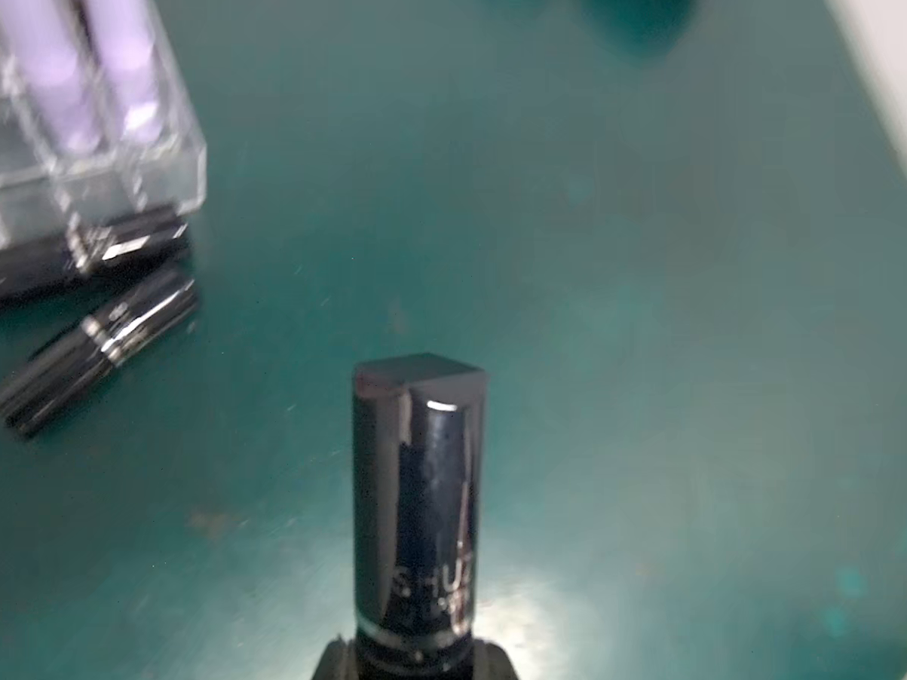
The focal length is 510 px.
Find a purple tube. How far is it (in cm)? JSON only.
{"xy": [55, 59], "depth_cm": 15.1}
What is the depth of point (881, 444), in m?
0.358
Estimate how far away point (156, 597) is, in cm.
18.3
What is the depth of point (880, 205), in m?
0.418
